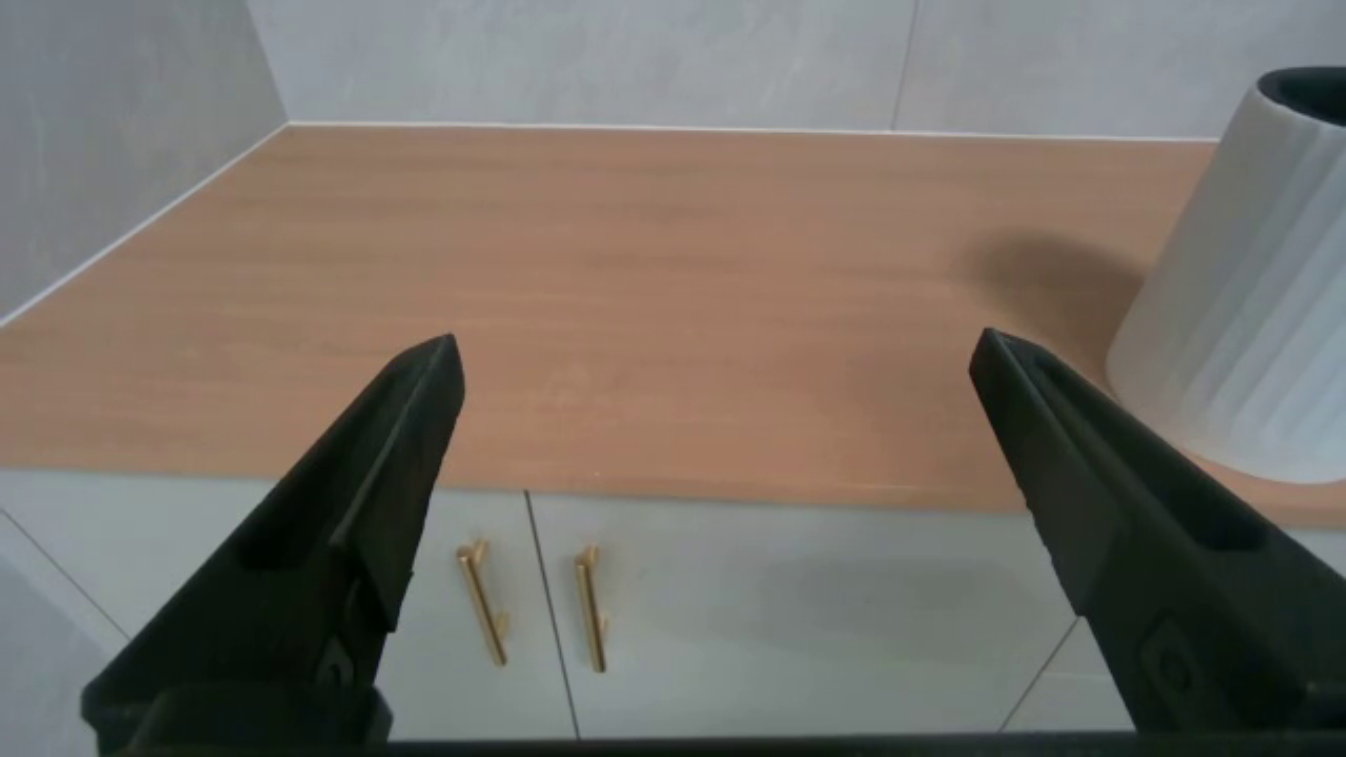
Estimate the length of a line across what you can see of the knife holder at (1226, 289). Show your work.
Real span ~ 20.4 cm
Opposite edges: (1226, 131), (1226, 465)
Span in the image = 465 - 131 = 334 px
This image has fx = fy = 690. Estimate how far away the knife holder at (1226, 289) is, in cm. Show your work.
Depth = focal length * real span / span in the image = 690 * 20.4 / 334 = 42.1 cm
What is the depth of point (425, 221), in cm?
69.1
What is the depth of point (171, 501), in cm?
45.6
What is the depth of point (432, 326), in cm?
53.2
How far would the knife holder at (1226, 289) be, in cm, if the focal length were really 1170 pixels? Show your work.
Depth = focal length * real span / span in the image = 1170 * 20.4 / 334 = 71.5 cm
